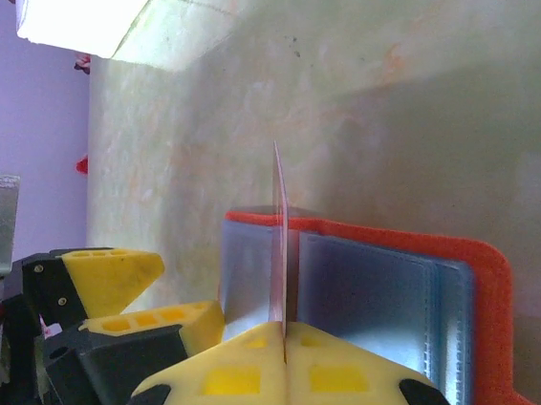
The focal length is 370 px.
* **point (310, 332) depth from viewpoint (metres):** 0.084
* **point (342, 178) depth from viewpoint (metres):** 0.132
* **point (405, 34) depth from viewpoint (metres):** 0.110
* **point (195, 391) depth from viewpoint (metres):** 0.064
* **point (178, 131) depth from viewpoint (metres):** 0.261
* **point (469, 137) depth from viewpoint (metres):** 0.094
